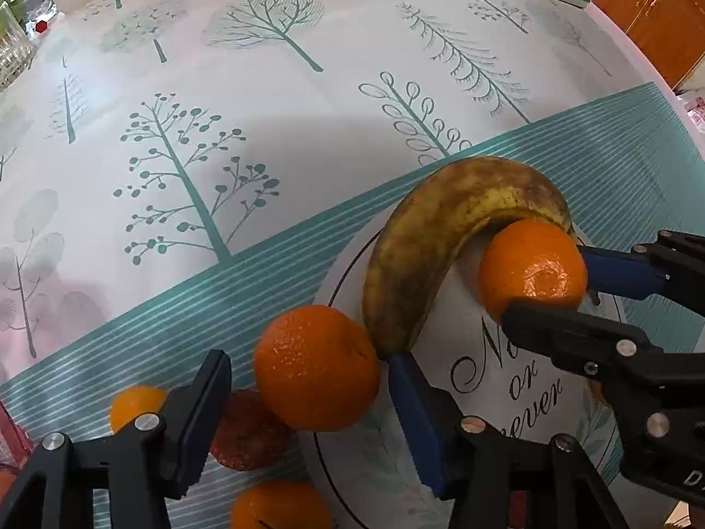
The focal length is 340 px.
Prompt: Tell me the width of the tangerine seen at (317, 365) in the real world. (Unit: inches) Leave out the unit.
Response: 1.6

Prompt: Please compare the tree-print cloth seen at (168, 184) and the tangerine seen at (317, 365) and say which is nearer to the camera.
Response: tangerine

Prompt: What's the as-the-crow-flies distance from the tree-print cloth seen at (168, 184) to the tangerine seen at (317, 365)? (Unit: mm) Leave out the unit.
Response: 124

